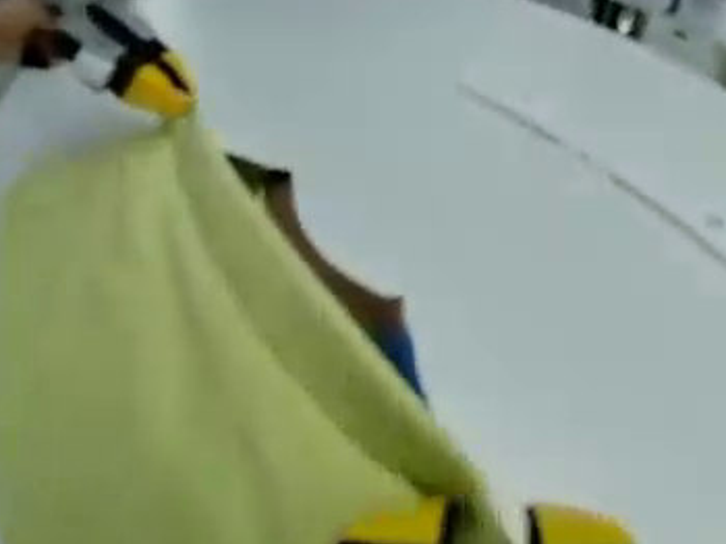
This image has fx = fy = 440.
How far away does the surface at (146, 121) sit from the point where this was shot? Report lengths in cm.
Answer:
It's about 34.3 centimetres away.
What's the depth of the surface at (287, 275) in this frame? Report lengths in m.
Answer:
Somewhere near 0.189 metres.
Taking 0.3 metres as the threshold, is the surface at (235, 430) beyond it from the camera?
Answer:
no
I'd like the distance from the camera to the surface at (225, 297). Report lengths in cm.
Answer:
Roughly 19.3 centimetres from the viewpoint.
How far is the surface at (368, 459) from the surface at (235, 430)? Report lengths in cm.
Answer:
Straight line: 5.0 centimetres.
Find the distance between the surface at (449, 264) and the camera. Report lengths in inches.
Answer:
8.2 inches from the camera.
